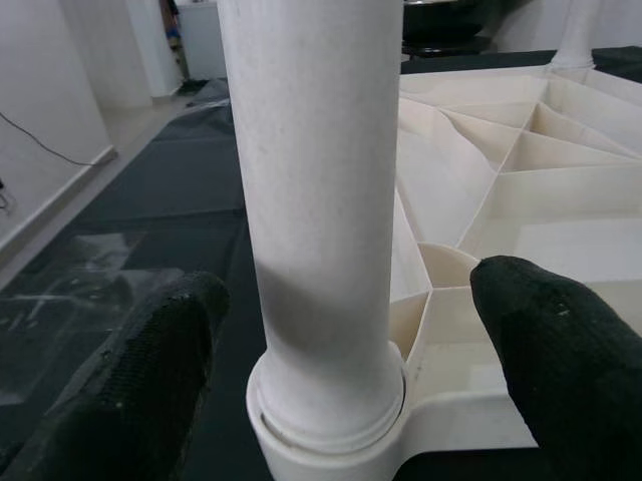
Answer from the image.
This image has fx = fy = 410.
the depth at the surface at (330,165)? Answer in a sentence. Its depth is about 85 millimetres.
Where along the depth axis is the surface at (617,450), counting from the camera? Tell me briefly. 57 millimetres.
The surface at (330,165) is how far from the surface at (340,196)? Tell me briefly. Looks like 7 millimetres.
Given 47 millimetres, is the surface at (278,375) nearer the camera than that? nope
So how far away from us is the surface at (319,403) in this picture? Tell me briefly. 115 millimetres, roughly.
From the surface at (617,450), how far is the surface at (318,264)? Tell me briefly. Somewhere around 61 millimetres.
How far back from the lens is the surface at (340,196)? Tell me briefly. Roughly 88 millimetres.
